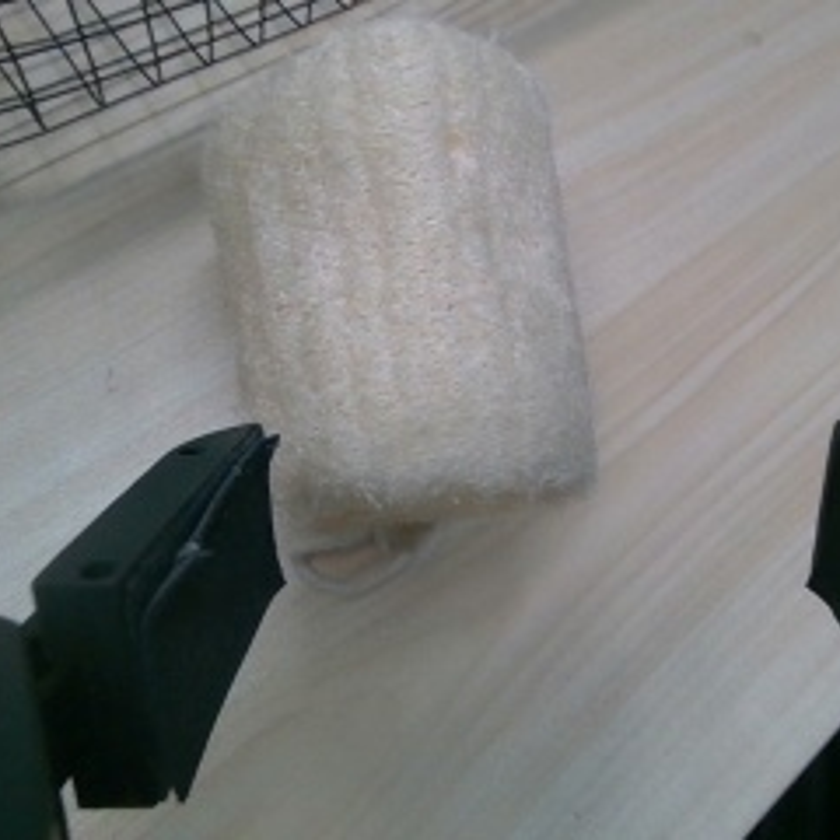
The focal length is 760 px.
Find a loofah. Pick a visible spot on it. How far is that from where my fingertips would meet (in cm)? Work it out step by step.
Where the fingertips would meet: pixel (537, 470), depth ≈ 11.4 cm
Loofah: pixel (407, 285), depth ≈ 11.5 cm
Forward = object depth - fingertip depth = 11.5 - 11.4 = 0.1 cm
Right of the fingertips ≈ -1.9 cm
Down from the fingertips ≈ -2.8 cm
Total distance = √(forward² + right² + down²) = √(0.1² + (-1.9)² + (-2.8)²) = 3.4 cm
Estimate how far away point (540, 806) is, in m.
0.16
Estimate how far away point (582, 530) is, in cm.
17.4
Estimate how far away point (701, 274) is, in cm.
20.0
